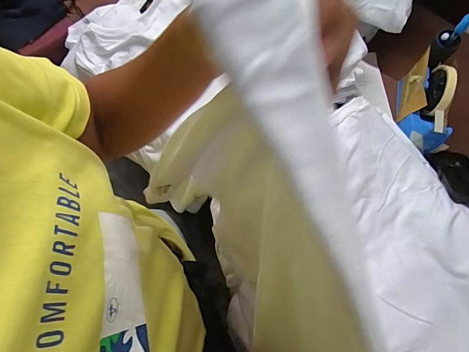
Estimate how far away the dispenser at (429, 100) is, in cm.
52.0
